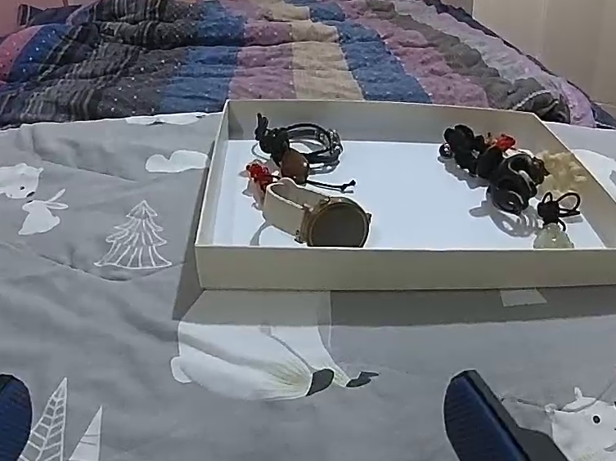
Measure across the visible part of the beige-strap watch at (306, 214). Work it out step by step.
Real size ≈ 7.5 cm
Edge pixels: (263, 201), (368, 234)
Size in the image = √((368 - 263)² + (234 - 201)²) = 110 px
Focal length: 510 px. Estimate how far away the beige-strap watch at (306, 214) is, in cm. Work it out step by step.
Distance from the camera = focal length × real size / size in the image = 510 × 7.5 / 110 = 34.8 cm
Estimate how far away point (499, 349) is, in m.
0.26
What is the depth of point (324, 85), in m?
1.21
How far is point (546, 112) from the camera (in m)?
1.06
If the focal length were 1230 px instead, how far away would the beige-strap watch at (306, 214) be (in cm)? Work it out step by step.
Distance from the camera = focal length × real size / size in the image = 1230 × 7.5 / 110 = 83.9 cm
